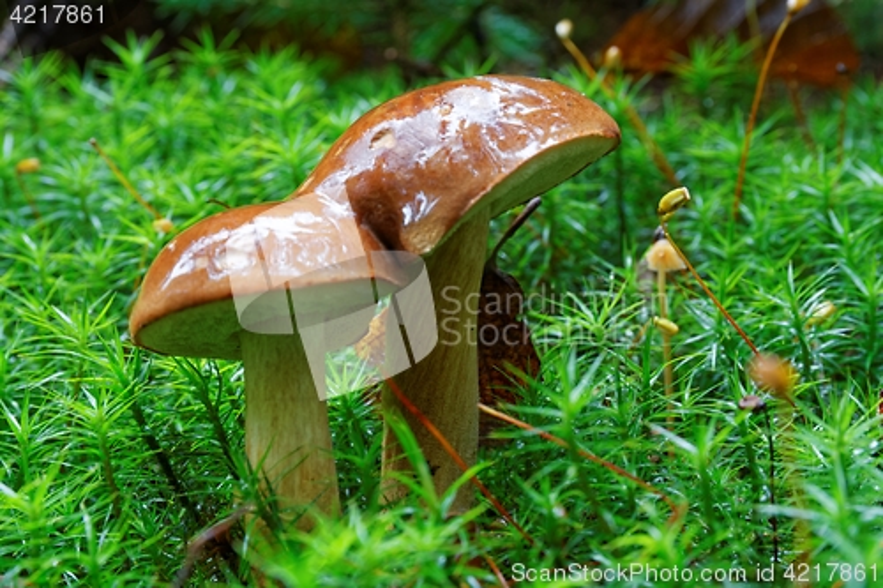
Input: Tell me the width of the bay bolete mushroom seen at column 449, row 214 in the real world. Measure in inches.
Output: 2.5 inches
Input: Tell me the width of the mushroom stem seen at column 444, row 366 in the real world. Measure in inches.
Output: 0.7 inches
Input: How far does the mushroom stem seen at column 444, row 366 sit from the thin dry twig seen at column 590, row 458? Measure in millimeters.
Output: 43 millimeters
